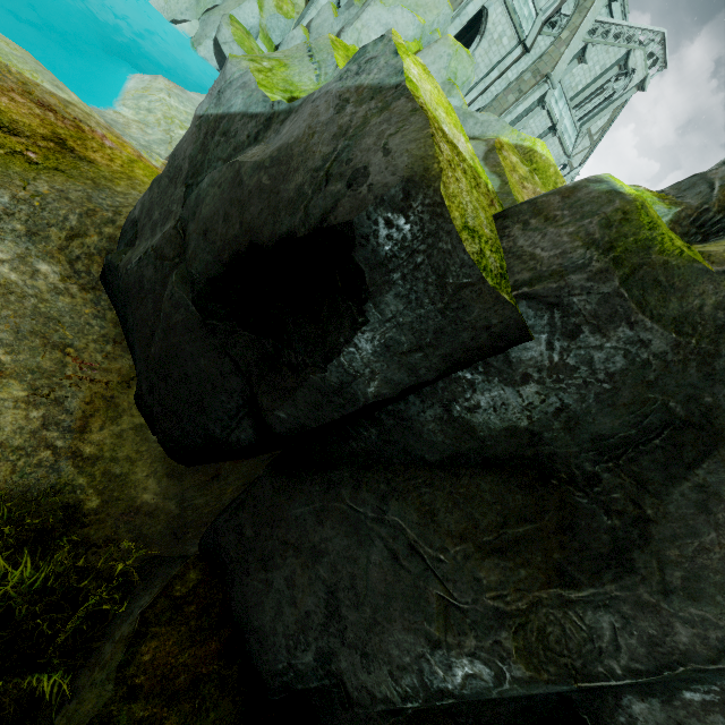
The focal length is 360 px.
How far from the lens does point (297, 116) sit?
2.68 m

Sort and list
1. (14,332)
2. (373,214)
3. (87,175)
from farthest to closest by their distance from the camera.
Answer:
(87,175), (14,332), (373,214)

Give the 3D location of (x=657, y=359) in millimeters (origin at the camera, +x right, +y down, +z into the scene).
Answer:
(1566, -15, 1924)

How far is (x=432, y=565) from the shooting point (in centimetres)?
243

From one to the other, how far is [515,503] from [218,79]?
201 inches

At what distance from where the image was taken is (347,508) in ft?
9.86

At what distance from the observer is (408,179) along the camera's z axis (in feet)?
5.56

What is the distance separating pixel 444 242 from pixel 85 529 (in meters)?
4.85

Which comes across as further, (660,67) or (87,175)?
(660,67)

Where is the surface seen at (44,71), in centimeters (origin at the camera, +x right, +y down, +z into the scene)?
(-595, -544, 679)

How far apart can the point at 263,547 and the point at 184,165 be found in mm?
4232

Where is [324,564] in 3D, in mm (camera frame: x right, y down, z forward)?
(-310, 1652, 2961)

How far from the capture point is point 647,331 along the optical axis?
1880 mm

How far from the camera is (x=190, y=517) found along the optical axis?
446cm

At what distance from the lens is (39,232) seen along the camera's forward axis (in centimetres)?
491

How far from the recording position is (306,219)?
82.0 inches

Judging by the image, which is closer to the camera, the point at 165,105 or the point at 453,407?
the point at 453,407

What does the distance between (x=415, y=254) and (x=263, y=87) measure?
2913 mm

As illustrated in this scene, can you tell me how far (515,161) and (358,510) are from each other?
4.68 meters

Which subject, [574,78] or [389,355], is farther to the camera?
[574,78]

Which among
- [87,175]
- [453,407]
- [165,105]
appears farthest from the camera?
[165,105]

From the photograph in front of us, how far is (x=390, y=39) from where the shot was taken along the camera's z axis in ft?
7.16

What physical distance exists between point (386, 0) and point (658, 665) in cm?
2364
